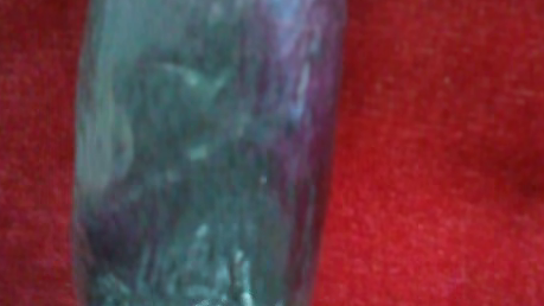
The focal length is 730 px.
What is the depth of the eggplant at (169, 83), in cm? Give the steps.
Physical span ≈ 4.0 cm
Edges: (79, 76), (335, 98)
Apparent span = √((335 - 79)² + (98 - 76)²) = 257 px
Distance from the camera = focal length · physical span / apparent span = 730 · 4.0 / 257 = 11.4 cm
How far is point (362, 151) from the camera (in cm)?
14.9
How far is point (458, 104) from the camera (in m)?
0.142
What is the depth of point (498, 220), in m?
0.150
